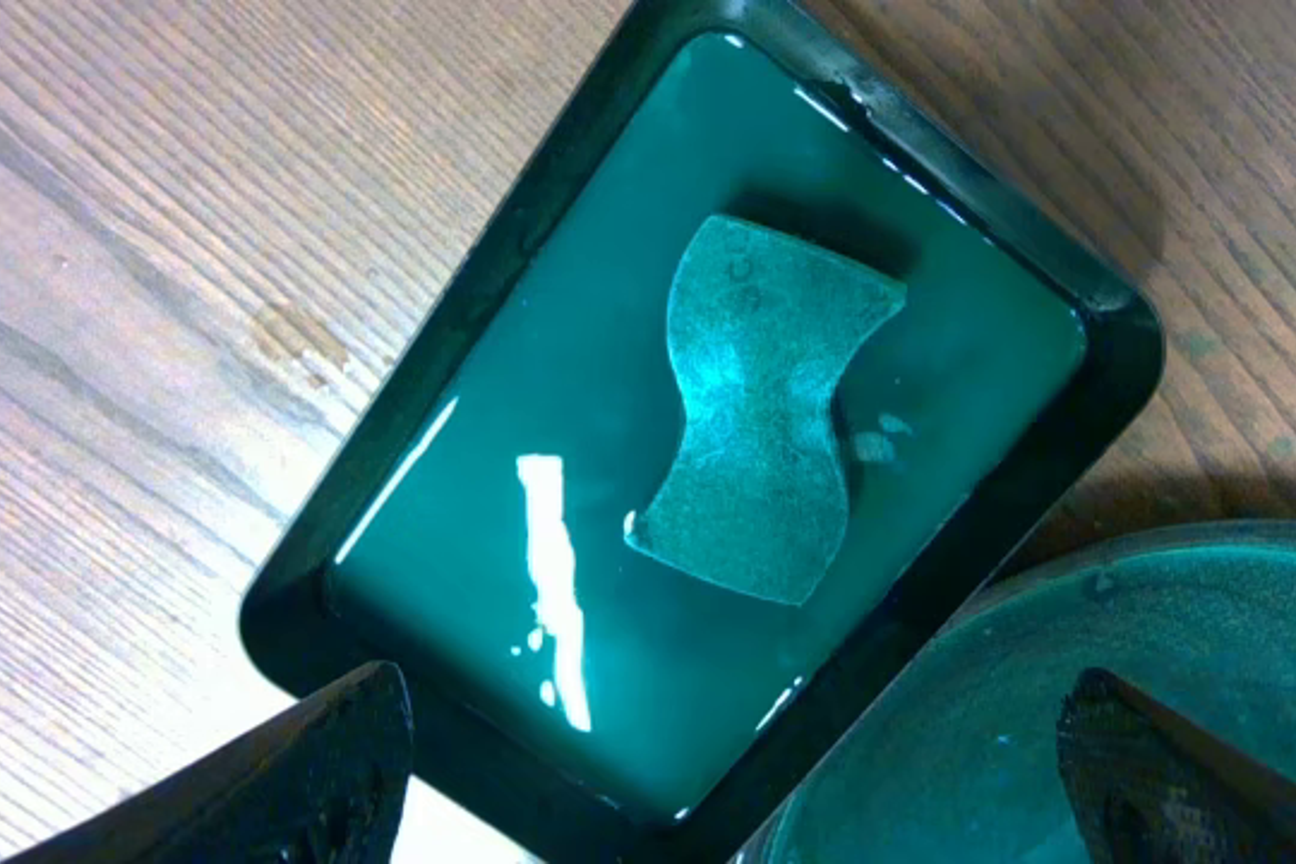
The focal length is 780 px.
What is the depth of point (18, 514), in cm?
29.4
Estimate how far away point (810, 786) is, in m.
0.306
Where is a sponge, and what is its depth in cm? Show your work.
Pixel: (781, 308)
Edge pixels: (714, 581), (802, 240)
Size in the image = sqrt((802 - 714)^2 + (581 - 240)^2) = 352 px
Actual size ≈ 12.7 cm
Depth = focal length * actual size / size in the image = 780 * 12.7 / 352 = 28.1 cm
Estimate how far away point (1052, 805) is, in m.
0.306
